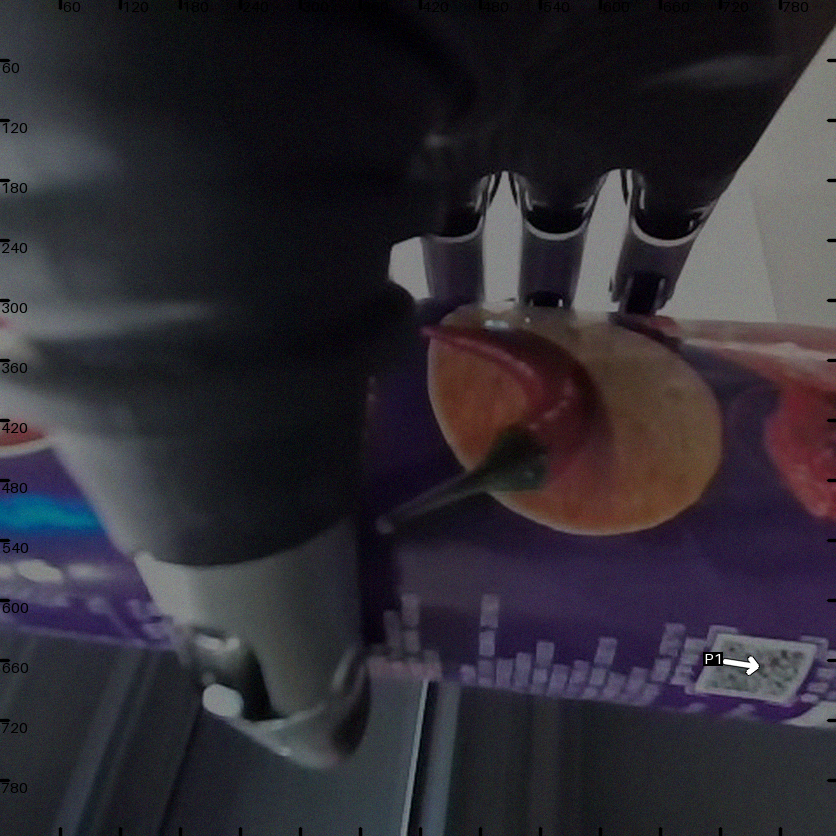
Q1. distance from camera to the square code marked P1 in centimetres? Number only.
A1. 8.3

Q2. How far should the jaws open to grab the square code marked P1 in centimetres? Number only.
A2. 1.6

